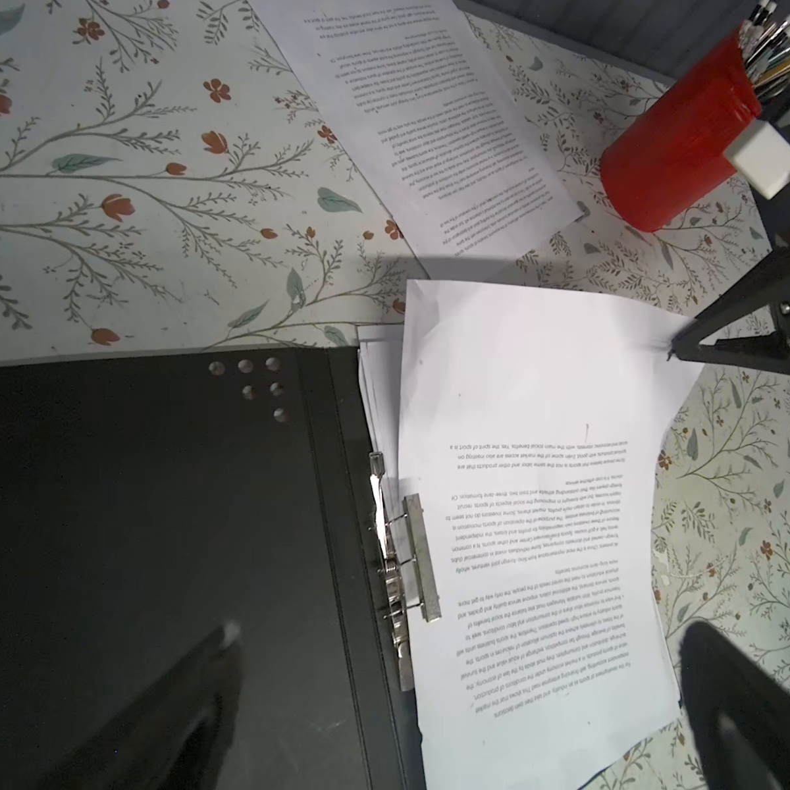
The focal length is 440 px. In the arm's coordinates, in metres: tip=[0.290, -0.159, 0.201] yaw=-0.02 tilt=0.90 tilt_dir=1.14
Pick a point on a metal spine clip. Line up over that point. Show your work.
Metal spine clip: pixel (405, 569)
Where the gripper would land: (308, 598)
Offset right in the image: about 0.056 m
Offset up in the image: about 0.014 m
Image right, in the arm's axes = (cos(yaw), sin(yaw)) = (cos(-0.02), sin(-0.02)) = (1.000, -0.020)
Image up, in the arm's axes = (-sin(yaw), cos(yaw)) = (0.020, 1.000)
Move = offset right * image right + offset up * image up = 0.056 * (1.000, -0.020) + 0.014 * (0.020, 1.000) = (0.056, 0.013) m
New position = tip + move = (0.290, -0.159) + (0.056, 0.013) = (0.346, -0.146) m
Distance to move = sqrt(0.056^2 + 0.013^2) = 0.057 m
Lined up to begin with (within 0.02 m)? 0.057 >= 0.02, so no
